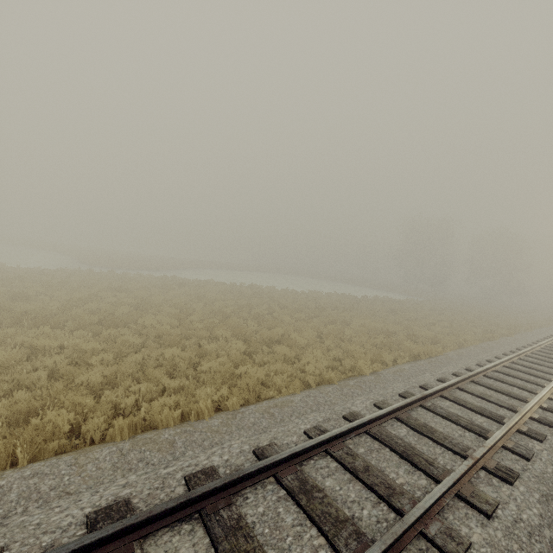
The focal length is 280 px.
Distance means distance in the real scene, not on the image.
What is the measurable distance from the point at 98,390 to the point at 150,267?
3231 centimetres

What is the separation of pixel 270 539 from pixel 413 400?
4.55 metres

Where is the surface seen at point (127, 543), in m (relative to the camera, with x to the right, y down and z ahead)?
(-1.50, 2.69, 2.79)

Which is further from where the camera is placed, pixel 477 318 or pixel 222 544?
pixel 477 318

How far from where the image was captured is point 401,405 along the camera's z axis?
236 inches

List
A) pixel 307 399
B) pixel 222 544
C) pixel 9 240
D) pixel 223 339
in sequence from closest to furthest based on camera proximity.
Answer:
pixel 222 544 < pixel 307 399 < pixel 223 339 < pixel 9 240

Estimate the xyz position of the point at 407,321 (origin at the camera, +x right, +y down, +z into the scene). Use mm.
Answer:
(8855, 3068, 18703)

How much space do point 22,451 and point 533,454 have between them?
28.3 feet

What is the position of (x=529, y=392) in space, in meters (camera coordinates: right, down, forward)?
(7.53, 3.46, 8.23)

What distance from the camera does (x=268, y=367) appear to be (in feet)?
27.4

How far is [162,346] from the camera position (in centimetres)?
979

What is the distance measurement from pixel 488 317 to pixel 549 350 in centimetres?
1316

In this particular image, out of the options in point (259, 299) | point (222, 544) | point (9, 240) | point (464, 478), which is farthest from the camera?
point (9, 240)

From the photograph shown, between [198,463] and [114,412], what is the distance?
10.1 ft

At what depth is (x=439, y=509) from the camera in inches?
144

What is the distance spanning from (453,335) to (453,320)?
746 cm

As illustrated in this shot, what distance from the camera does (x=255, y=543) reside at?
2955 millimetres

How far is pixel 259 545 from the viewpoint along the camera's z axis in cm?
293

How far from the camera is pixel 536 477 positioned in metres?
4.62

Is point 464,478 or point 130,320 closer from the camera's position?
point 464,478

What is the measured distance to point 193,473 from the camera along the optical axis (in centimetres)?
374

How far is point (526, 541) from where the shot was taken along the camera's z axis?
137 inches

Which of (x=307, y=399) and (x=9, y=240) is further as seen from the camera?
(x=9, y=240)
